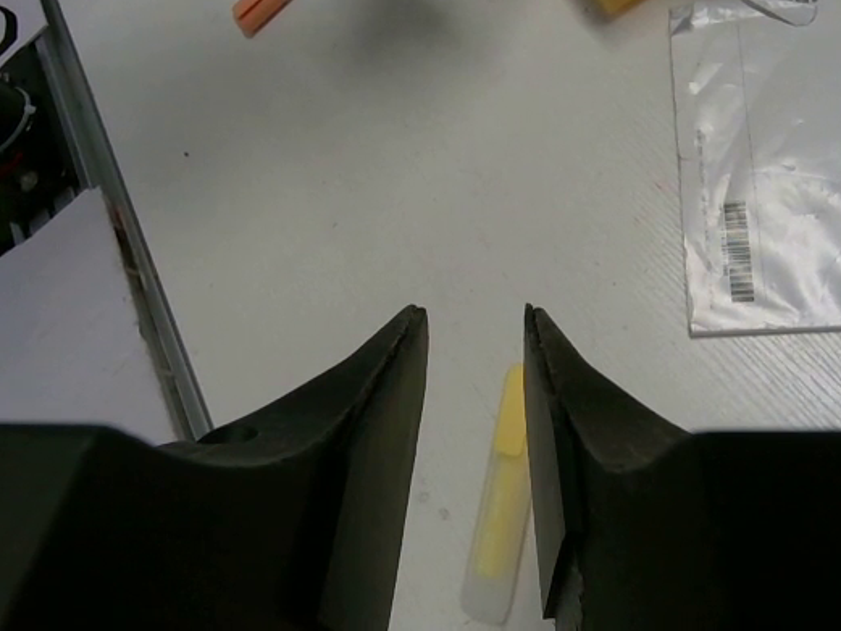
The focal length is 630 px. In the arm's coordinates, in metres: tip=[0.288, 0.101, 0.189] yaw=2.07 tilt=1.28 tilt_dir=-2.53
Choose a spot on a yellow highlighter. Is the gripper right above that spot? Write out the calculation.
Yellow highlighter: pixel (491, 575)
Where the gripper would land: (616, 415)
Gap right in the picture ≈ -0.063 m
Gap up in the picture ≈ -0.072 m
Picture right, in the arm's axes = (cos(yaw), sin(yaw)) = (cos(2.07), sin(2.07)) = (-0.479, 0.878)
Picture up, in the arm's axes = (-sin(yaw), cos(yaw)) = (-0.878, -0.479)
Move = gap right × picture right + gap up × picture up = -0.063 × (-0.479, 0.878) + (-0.072) × (-0.878, -0.479) = (0.093, -0.021) m
Target = tip + move = (0.288, 0.101) + (0.093, -0.021) = (0.381, 0.080) m
Distance to move = √(0.093² + (-0.021)²) = 0.095 m
Lined up (within 0.02 m)? 0.095 ≥ 0.02, so no
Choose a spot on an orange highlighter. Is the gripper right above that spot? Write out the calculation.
Orange highlighter: pixel (254, 10)
Where the gripper would land: (616, 415)
Gap right in the picture ≈ -0.261 m
Gap up in the picture ≈ 0.317 m
Picture right, in the arm's axes = (cos(yaw), sin(yaw)) = (cos(2.07), sin(2.07)) = (-0.479, 0.878)
Picture up, in the arm's axes = (-sin(yaw), cos(yaw)) = (-0.878, -0.479)
Move = gap right × picture right + gap up × picture up = -0.261 × (-0.479, 0.878) + 0.317 × (-0.878, -0.479) = (-0.153, -0.381) m
Target = tip + move = (0.288, 0.101) + (-0.153, -0.381) = (0.135, -0.280) m
Distance to move = √((-0.153)² + (-0.381)²) = 0.411 m
Lined up (within 0.02 m)? 0.411 ≥ 0.02, so no
